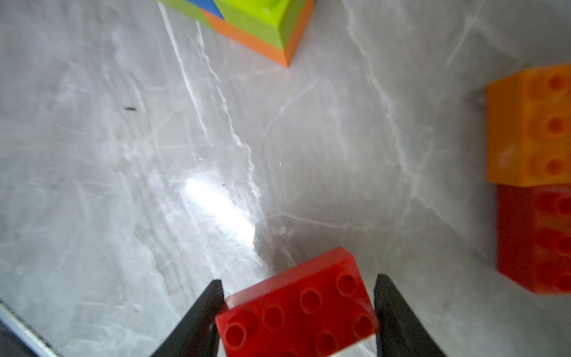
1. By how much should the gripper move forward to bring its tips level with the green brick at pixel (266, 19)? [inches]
Around 1.2 inches to go.
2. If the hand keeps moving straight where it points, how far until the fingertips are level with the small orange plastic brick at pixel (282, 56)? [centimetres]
That'd be 5.4 centimetres.
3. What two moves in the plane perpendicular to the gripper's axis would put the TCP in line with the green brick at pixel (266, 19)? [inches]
You'd move 0.3 inches to the left and 4.1 inches up.
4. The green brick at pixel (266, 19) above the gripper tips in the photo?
Yes.
